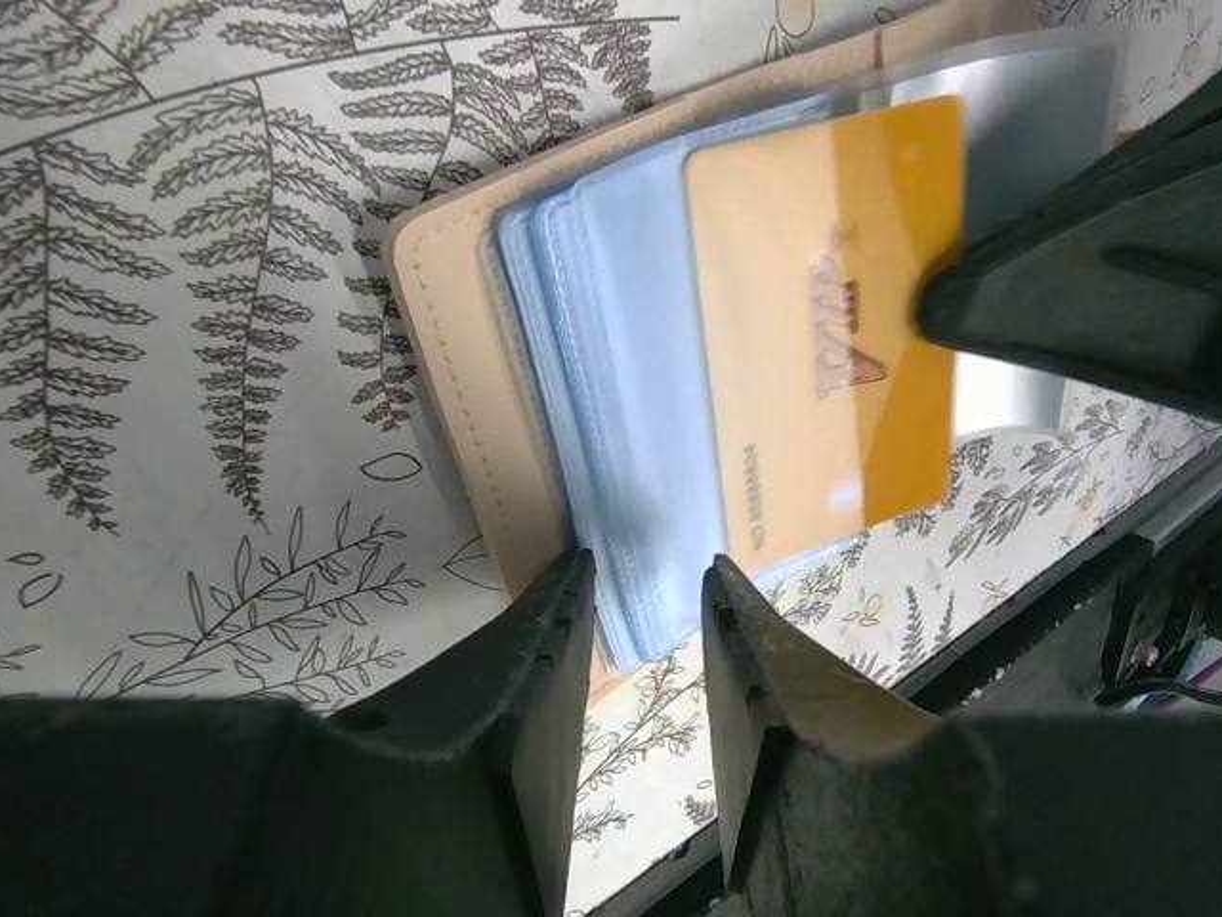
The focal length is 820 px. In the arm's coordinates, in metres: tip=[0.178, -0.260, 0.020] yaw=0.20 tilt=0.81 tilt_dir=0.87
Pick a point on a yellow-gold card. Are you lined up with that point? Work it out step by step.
Yellow-gold card: pixel (827, 201)
Where the gripper would land if it went straight down: (638, 568)
Error right in the picture ≈ 0.037 m
Error up in the picture ≈ 0.063 m
Picture right, in the arm's axes = (cos(yaw), sin(yaw)) = (cos(0.20), sin(0.20)) = (0.980, 0.199)
Picture up, in the arm's axes = (-sin(yaw), cos(yaw)) = (-0.199, 0.980)
Move = error right · picture right + error up · picture up = 0.037 · (0.980, 0.199) + 0.063 · (-0.199, 0.980) = (0.024, 0.069) m
Goal = tip + move = (0.178, -0.260) + (0.024, 0.069) = (0.202, -0.191) m
Distance to move = √(0.024² + 0.069²) = 0.073 m
Lined up (within 0.02 m)? 0.073 ≥ 0.02, so no
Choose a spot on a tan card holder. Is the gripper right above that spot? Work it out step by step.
Tan card holder: pixel (451, 295)
Where the gripper would land if it went straight down: (638, 568)
Error right in the picture ≈ -0.029 m
Error up in the picture ≈ 0.053 m
Picture right, in the arm's axes = (cos(yaw), sin(yaw)) = (cos(0.20), sin(0.20)) = (0.980, 0.199)
Picture up, in the arm's axes = (-sin(yaw), cos(yaw)) = (-0.199, 0.980)
Move = error right · picture right + error up · picture up = -0.029 · (0.980, 0.199) + 0.053 · (-0.199, 0.980) = (-0.039, 0.046) m
Goal = tip + move = (0.178, -0.260) + (-0.039, 0.046) = (0.139, -0.214) m
Distance to move = √((-0.039)² + 0.046²) = 0.060 m
Lined up (within 0.02 m)? 0.060 ≥ 0.02, so no
